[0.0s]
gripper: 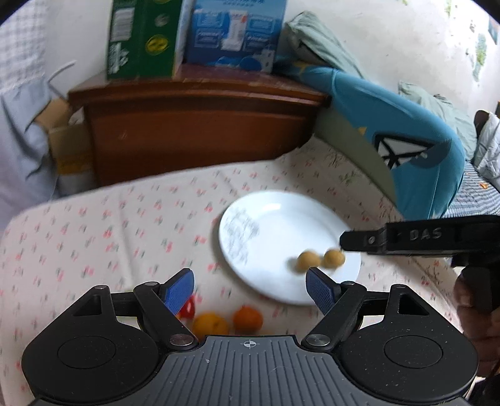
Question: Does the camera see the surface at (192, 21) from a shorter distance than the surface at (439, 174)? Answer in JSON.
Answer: {"result": false}

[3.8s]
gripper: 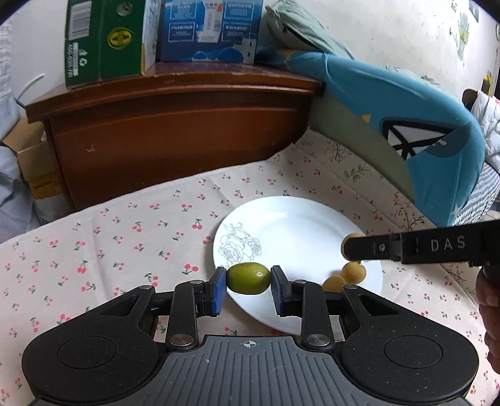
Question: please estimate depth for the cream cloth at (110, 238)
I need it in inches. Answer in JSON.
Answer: {"result_in": 9.8}

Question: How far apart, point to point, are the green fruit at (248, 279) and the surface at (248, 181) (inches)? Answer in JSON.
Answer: {"result_in": 10.0}

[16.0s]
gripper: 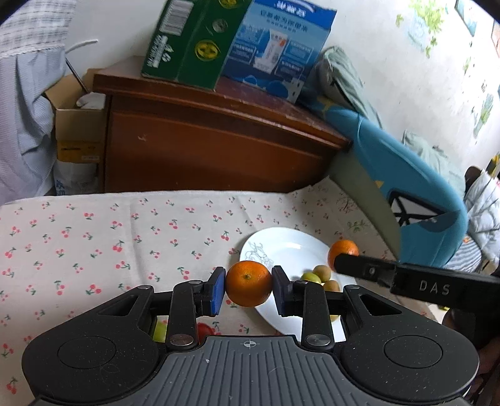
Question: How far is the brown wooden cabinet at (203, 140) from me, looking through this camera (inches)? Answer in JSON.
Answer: {"result_in": 14.6}

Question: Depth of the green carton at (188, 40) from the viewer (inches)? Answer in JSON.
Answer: {"result_in": 9.6}

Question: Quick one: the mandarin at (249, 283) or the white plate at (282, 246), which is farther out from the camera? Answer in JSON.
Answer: {"result": "white plate"}

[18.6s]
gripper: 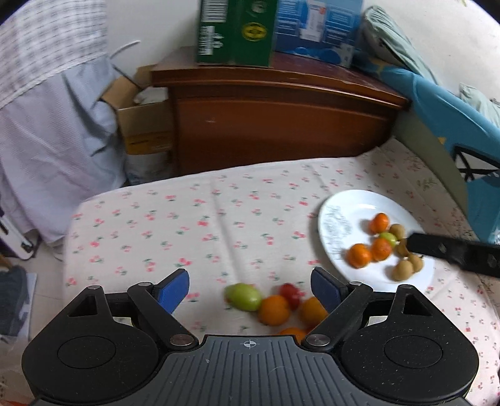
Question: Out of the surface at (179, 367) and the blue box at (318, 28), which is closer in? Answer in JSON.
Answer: {"result": "surface at (179, 367)"}

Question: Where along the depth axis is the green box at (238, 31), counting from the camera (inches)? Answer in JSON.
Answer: {"result_in": 10.1}

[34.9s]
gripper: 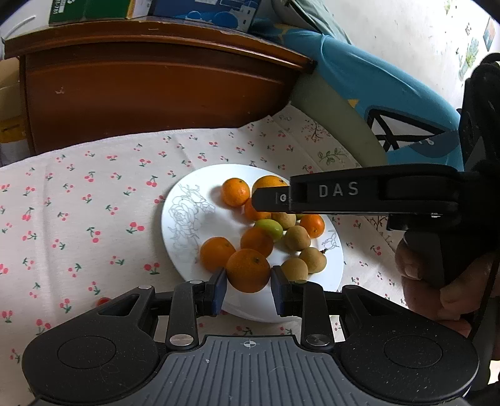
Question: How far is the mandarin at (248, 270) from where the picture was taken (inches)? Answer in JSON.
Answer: {"result_in": 5.4}

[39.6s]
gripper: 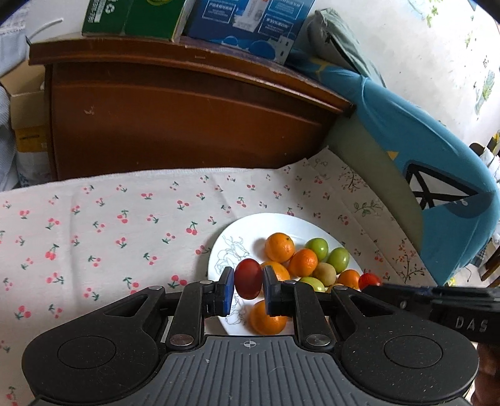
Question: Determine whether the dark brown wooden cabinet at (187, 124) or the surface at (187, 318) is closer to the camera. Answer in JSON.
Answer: {"result": "surface at (187, 318)"}

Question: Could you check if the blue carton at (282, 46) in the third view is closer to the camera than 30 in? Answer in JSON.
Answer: {"result": true}

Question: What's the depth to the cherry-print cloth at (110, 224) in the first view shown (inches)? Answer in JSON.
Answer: {"result_in": 11.2}

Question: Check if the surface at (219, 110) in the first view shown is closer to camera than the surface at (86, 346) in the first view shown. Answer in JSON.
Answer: {"result": false}

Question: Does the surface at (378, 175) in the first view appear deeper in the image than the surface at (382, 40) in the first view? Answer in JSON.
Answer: {"result": false}

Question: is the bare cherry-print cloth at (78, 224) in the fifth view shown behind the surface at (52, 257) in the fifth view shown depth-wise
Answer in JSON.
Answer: {"result": true}

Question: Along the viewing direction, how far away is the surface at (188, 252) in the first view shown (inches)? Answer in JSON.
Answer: {"result_in": 11.1}

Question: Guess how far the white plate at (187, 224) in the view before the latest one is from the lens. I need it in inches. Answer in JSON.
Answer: {"result_in": 8.6}

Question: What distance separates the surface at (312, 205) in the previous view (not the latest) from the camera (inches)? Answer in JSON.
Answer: {"result_in": 4.5}

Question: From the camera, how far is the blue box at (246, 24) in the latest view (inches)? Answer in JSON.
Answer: {"result_in": 14.9}

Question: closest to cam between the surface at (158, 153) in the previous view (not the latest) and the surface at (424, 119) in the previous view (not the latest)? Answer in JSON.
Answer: {"result": "surface at (424, 119) in the previous view (not the latest)"}

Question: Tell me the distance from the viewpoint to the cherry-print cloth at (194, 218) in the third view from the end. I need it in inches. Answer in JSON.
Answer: {"result_in": 12.2}

